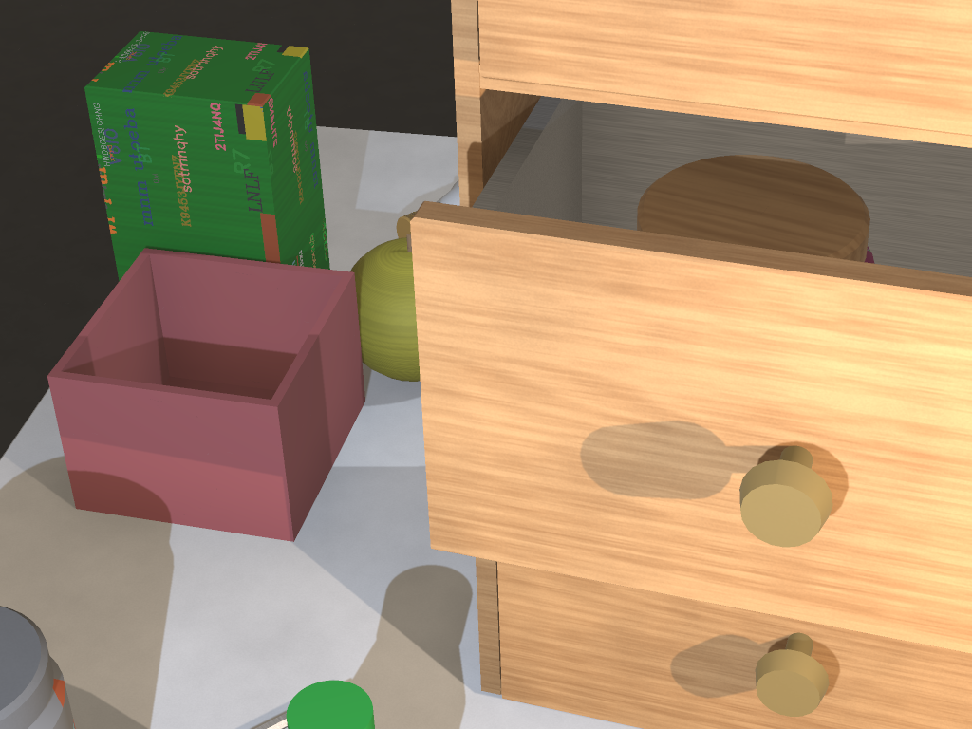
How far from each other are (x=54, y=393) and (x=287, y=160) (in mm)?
169

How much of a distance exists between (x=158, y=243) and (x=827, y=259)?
49.8 centimetres

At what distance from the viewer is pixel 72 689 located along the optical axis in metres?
0.783

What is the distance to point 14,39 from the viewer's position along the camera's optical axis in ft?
11.432

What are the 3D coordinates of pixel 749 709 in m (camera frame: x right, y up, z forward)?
(0.106, -0.139, 0.715)

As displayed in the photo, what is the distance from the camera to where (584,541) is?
1.944 feet

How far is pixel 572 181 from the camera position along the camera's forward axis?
0.690 m

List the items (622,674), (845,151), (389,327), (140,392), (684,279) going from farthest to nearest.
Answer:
(389,327), (140,392), (622,674), (845,151), (684,279)

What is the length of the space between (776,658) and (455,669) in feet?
0.576

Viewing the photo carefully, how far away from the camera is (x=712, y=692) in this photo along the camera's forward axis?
2.349ft

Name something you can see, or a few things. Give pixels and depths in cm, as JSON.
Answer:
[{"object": "bin", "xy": [208, 433], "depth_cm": 83.1}]

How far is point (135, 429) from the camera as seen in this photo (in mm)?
841

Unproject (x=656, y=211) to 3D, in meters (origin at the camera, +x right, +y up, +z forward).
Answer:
(0.056, 0.051, 0.586)

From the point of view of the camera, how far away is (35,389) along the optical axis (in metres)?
2.538

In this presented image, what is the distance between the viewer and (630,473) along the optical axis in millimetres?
569

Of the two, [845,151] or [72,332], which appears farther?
[72,332]

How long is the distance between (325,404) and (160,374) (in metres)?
0.122

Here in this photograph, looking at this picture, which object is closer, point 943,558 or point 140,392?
point 943,558
